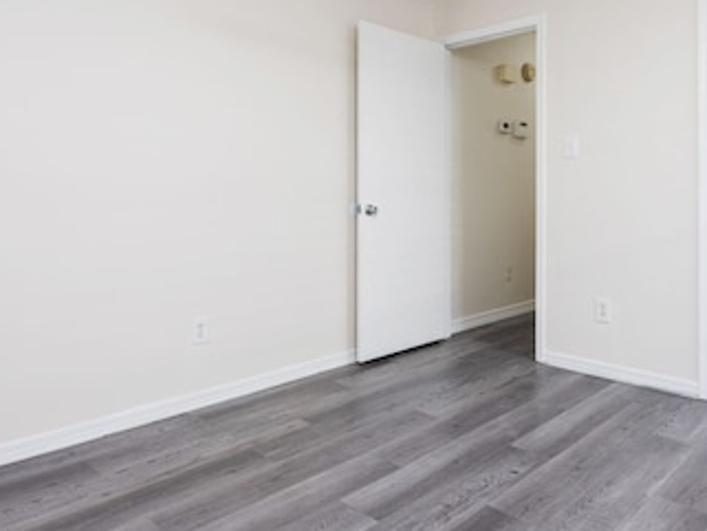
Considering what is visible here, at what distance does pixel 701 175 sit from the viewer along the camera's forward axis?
8.29 ft

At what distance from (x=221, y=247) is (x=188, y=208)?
26 centimetres

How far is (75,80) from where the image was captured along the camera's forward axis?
2.49 meters

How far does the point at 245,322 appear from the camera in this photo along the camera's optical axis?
310cm

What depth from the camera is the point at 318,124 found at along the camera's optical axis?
328cm

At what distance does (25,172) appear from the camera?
2415 mm

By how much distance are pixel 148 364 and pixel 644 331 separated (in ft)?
8.12

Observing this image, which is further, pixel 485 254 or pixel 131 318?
pixel 485 254

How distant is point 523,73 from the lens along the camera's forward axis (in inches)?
177

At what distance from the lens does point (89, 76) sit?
8.27ft

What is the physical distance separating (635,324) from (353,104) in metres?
2.07

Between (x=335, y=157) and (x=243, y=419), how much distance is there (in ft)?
5.04

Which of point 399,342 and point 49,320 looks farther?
point 399,342

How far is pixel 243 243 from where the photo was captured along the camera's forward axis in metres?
3.05

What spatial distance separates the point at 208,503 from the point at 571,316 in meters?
2.14

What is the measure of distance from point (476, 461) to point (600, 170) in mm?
1726

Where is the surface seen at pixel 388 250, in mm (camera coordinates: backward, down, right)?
(-3528, -111, 247)

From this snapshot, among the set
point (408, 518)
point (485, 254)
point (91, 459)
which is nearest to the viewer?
point (408, 518)

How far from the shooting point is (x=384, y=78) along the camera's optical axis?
338cm

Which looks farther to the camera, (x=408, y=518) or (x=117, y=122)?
(x=117, y=122)

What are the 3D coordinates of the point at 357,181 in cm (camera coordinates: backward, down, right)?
(-338, -52, 5)

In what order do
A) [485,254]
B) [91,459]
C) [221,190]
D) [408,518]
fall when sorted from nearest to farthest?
[408,518] < [91,459] < [221,190] < [485,254]

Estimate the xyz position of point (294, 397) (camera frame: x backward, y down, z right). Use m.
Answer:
(-3.03, 0.66, -0.27)
